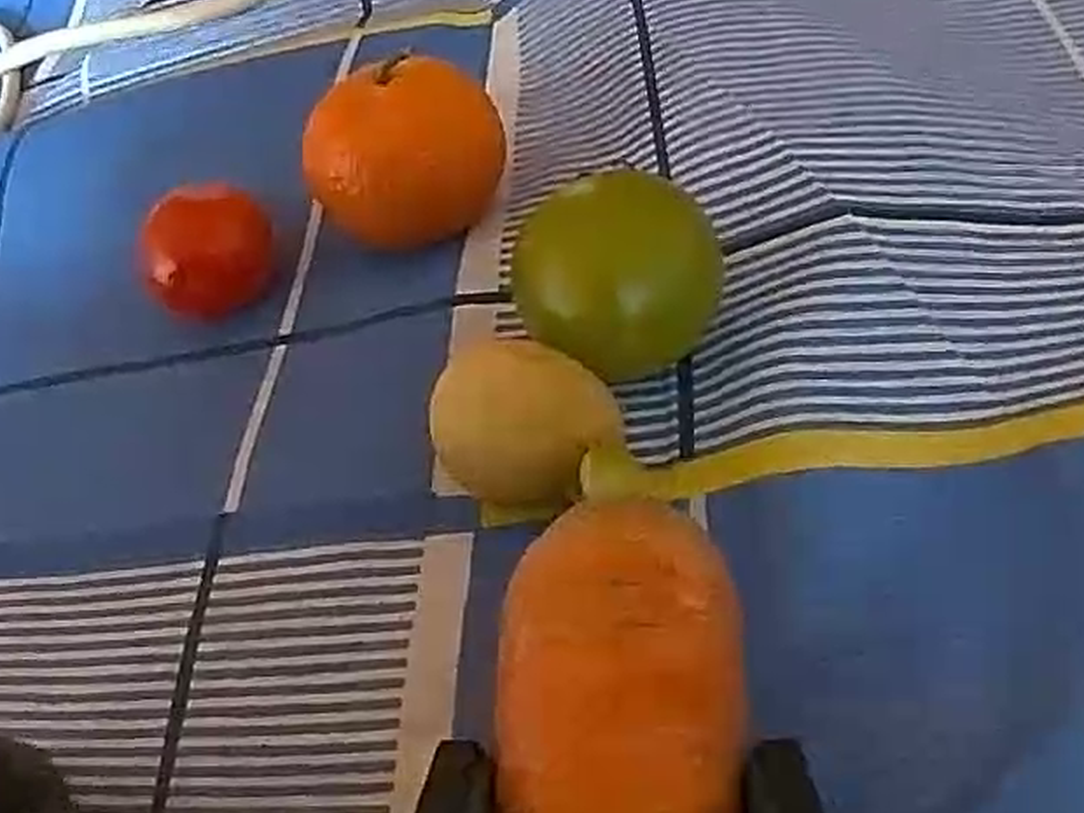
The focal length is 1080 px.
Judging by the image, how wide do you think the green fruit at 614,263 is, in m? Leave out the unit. 0.032
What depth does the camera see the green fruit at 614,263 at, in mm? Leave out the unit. 157
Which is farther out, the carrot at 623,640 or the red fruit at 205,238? red fruit
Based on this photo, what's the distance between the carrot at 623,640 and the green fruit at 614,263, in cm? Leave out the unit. 6.5
